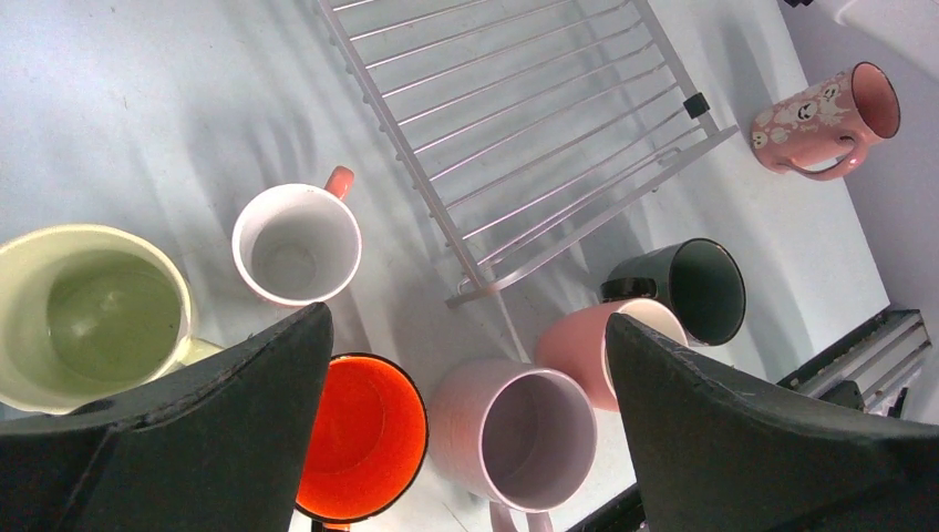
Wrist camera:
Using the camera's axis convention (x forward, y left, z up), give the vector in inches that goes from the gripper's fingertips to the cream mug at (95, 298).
(5.4, 9.0, 0.0)

